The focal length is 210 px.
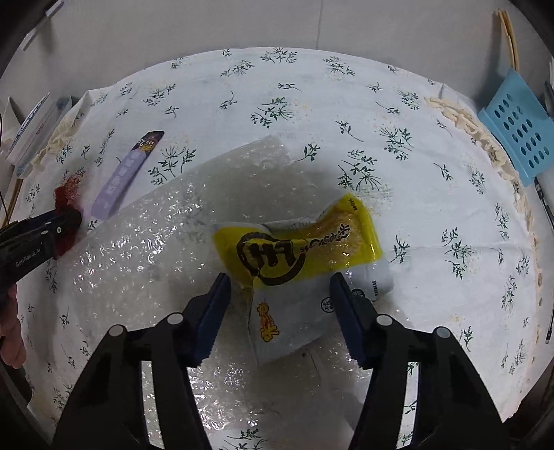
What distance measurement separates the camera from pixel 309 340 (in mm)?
104

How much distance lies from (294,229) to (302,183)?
4.9cm

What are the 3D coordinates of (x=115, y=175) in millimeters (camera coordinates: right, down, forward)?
(-152, -46, 147)

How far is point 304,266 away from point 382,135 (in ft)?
0.480

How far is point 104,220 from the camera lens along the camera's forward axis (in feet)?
0.438

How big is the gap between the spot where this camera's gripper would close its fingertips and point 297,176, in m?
0.077

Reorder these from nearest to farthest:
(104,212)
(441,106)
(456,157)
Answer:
(104,212)
(456,157)
(441,106)

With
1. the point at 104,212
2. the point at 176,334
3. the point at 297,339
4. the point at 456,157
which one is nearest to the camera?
the point at 176,334

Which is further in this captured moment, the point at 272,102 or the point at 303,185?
the point at 272,102

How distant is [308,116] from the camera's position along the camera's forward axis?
6.95 inches

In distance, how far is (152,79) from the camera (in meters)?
0.209

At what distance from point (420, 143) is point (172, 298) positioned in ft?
0.832

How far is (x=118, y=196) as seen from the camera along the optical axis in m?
0.146

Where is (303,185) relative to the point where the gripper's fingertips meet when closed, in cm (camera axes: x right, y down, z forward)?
(1.4, -6.6, 2.2)

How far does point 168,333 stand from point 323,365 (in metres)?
0.095

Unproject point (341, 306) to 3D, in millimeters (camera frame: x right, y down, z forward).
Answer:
(27, 37, 91)

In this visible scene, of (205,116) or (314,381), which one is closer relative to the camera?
(314,381)

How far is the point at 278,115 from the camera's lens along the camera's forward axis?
17.6 cm

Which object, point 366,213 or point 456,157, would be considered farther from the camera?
point 456,157

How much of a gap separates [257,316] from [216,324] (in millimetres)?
23

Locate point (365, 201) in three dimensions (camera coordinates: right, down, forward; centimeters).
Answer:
(6.1, -1.8, 14.8)

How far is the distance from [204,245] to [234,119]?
118 mm

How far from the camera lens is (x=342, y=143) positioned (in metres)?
0.166

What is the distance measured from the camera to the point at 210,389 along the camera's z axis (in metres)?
0.102

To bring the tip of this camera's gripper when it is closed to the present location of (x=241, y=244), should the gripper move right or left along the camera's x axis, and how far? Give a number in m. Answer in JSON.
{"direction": "left", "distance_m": 0.022}

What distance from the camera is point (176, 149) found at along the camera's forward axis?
16.4 cm

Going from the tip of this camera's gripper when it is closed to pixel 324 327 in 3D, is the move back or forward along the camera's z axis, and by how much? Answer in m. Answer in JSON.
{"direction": "back", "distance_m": 0.021}
